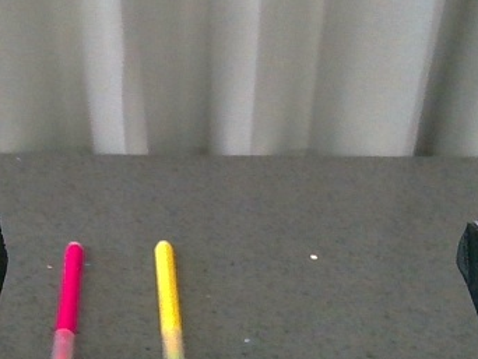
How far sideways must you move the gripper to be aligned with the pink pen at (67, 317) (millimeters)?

99 mm left.

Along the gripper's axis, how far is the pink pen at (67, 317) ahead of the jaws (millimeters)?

~230 mm.

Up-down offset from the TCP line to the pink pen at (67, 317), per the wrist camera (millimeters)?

307 mm down.

